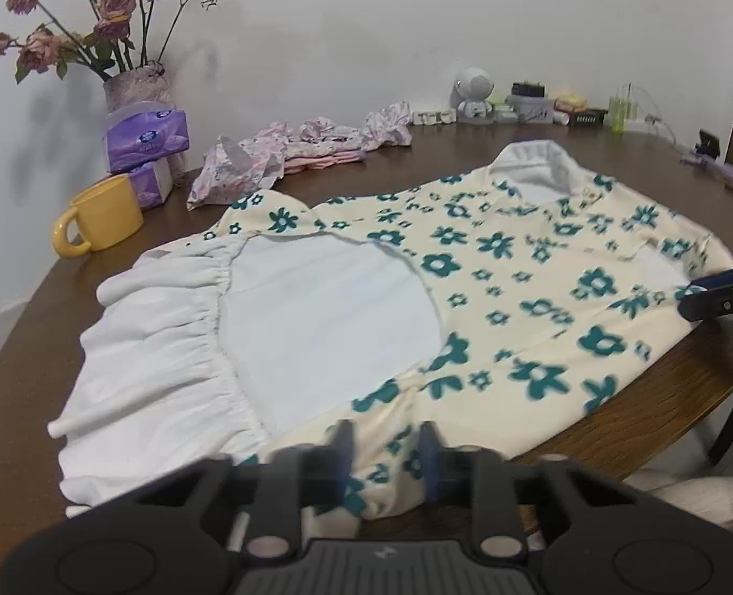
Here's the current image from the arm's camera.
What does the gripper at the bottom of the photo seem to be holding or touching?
Cream fabric with green flowers
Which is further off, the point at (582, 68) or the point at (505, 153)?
The point at (582, 68).
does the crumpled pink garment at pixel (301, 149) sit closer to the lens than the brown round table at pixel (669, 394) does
No.
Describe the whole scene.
A cream garment with green flowers and a white ruffled edge is spread out on a dark brown table, with a black gripper in front of it. Behind it are a yellow mug, purple packs, a vase of pink flowers and some crumpled pink and white cloth. Various small items are lined up along the white wall at the back.
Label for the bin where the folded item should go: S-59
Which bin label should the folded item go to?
S-59
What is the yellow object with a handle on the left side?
A mug
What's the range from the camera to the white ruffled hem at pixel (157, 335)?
About 26.1 centimetres.
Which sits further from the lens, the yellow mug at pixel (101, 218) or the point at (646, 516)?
The yellow mug at pixel (101, 218).
